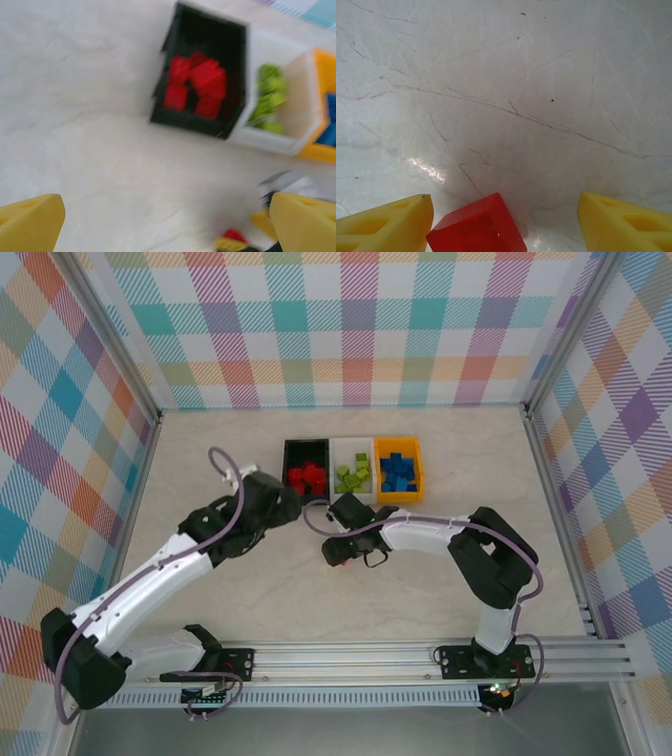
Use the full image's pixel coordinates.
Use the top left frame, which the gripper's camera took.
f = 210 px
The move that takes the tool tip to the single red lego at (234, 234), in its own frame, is 94 millimeters right, 180 millimeters down and 116 millimeters forward.
